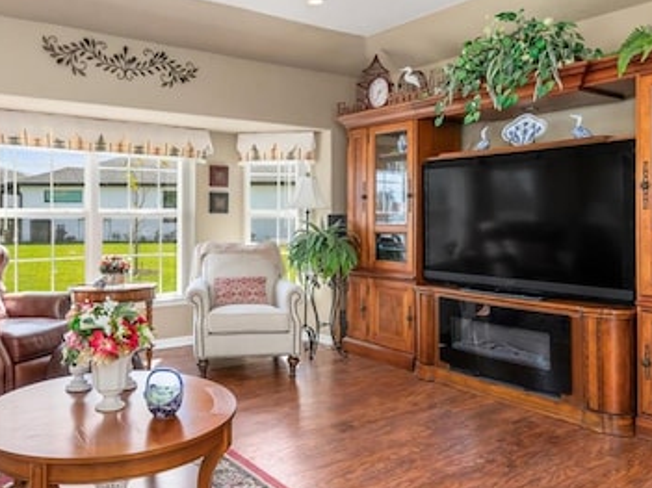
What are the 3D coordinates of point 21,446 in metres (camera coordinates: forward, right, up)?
(1.87, -1.06, -0.70)

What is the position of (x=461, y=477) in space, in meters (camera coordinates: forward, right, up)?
(2.91, 0.64, -1.13)

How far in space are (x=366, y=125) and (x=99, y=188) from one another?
2588mm

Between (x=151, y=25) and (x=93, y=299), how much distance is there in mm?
2176

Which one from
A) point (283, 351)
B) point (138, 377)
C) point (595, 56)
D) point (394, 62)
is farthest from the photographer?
point (394, 62)

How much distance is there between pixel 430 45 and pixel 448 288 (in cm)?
210

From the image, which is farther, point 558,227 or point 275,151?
point 275,151

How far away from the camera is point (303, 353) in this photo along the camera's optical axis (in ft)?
17.2

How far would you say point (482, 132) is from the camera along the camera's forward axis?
473 cm

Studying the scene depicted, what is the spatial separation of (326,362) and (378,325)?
56cm

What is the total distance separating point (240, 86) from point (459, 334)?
9.07 ft

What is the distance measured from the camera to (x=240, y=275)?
489 centimetres

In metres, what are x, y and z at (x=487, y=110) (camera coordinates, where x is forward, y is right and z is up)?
(4.35, 1.19, 1.02)

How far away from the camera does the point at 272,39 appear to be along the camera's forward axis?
4.64 meters

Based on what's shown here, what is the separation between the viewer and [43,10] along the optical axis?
360 cm

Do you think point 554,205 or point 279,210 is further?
point 279,210

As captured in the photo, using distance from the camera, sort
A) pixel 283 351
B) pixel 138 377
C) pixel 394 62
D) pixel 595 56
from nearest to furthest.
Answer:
pixel 138 377, pixel 595 56, pixel 283 351, pixel 394 62

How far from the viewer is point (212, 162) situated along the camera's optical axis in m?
5.64

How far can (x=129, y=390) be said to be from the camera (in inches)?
96.1

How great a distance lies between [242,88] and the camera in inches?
192

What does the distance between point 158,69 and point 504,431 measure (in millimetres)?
3577

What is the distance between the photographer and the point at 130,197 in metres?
5.27

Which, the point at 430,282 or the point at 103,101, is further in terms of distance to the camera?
the point at 430,282
